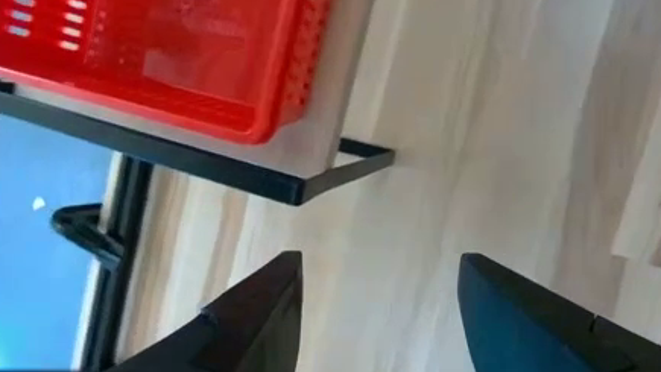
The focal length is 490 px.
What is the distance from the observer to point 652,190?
31.4cm

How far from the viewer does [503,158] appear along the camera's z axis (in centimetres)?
34.4

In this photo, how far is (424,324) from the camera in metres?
0.363

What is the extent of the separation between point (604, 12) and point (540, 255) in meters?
0.169

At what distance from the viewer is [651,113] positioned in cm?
31.4

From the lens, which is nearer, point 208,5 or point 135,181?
point 208,5

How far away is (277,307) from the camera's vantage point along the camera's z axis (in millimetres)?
78

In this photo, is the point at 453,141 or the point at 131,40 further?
the point at 453,141

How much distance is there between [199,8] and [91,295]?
0.993 ft

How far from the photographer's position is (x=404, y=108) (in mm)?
366

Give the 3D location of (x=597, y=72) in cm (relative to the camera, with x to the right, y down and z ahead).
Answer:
(18.0, -7.7, 32.4)

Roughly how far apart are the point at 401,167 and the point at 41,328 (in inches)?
65.53

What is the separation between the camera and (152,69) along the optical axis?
25.6cm

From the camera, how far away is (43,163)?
159.5cm

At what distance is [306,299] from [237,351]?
0.336 m

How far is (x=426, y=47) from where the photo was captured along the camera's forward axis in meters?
0.361

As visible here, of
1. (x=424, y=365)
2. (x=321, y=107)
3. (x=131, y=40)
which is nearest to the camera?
(x=321, y=107)

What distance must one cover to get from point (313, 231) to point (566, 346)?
328mm

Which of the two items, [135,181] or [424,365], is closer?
[424,365]

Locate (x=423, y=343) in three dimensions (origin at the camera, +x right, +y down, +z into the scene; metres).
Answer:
(0.069, 0.118, 0.363)

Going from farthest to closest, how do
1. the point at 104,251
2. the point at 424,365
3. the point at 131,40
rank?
the point at 104,251, the point at 424,365, the point at 131,40

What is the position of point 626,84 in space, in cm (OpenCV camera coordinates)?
(19.6, -6.8, 31.8)

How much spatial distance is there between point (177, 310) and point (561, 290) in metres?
0.311
